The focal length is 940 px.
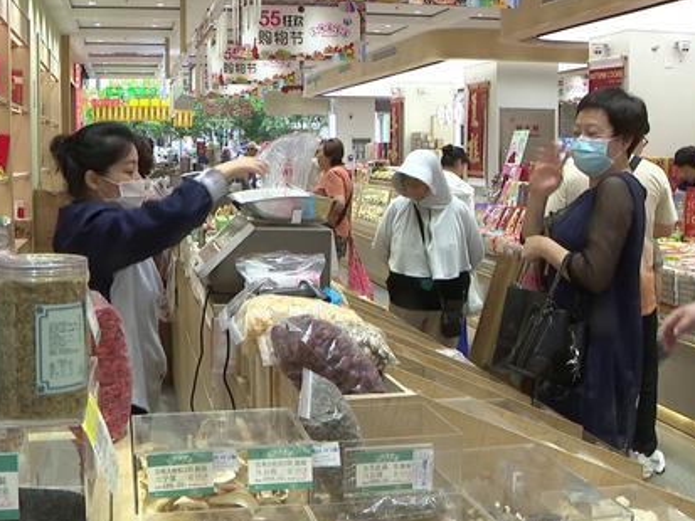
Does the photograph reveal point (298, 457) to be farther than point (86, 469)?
Yes

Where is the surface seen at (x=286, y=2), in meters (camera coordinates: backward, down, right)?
(-10.80, -2.98, -0.70)

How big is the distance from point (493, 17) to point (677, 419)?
29.4 ft

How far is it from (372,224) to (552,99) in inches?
186

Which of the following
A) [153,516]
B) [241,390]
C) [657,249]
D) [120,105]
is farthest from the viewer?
[120,105]

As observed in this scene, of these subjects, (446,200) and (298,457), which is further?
(446,200)

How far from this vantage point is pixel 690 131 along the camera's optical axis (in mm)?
9735

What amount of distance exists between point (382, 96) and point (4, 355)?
24.0 m

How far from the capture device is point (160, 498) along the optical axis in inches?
63.1

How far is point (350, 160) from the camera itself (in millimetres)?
21591

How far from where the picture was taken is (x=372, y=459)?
1.64m

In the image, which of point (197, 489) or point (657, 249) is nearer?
point (197, 489)

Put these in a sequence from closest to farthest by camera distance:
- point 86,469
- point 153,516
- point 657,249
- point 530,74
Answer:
point 86,469 → point 153,516 → point 657,249 → point 530,74

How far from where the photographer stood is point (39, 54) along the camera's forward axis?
35.4 ft

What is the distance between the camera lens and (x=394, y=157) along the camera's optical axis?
2065 centimetres

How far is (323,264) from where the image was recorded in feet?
10.3

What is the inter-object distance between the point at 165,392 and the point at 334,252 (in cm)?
344

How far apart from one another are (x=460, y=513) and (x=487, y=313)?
218cm

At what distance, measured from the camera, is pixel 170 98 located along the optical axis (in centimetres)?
2485

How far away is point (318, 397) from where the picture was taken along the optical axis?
5.90 ft

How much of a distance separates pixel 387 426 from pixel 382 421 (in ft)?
0.05

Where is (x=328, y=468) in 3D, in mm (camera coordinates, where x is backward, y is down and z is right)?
(-1689, 371, -33)

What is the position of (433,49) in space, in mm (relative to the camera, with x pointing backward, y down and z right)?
(-14519, -3280, 1333)
